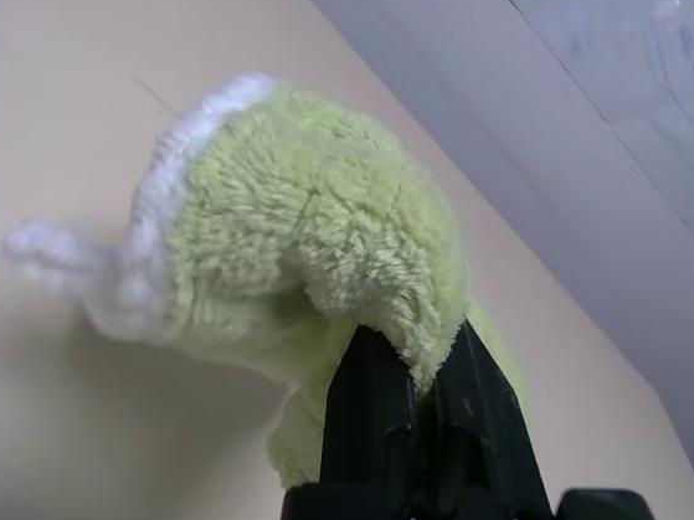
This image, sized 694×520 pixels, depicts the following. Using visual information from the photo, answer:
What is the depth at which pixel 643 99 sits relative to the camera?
2.465 feet

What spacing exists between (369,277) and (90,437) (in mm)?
158

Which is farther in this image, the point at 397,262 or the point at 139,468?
the point at 139,468

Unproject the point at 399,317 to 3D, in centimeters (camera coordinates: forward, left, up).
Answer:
(8.9, -1.0, -1.0)

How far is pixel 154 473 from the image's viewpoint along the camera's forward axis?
7.91 inches

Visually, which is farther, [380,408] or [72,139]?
[72,139]

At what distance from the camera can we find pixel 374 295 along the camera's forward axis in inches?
3.67

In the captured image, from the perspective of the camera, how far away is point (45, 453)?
17.8 cm

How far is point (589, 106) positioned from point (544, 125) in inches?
2.90

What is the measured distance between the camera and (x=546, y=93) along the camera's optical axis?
0.790m

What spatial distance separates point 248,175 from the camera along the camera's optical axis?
0.092 meters

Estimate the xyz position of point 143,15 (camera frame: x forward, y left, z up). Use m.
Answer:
(0.400, 0.166, 0.200)

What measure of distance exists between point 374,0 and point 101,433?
796 millimetres

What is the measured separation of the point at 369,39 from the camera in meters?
0.833

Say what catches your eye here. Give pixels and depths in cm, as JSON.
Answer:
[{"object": "green towel", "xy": [325, 226], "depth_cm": 9.2}]

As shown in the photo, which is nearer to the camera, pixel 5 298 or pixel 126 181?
pixel 5 298

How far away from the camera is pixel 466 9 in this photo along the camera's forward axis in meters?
0.764

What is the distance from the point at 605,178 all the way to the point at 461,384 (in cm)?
87.3
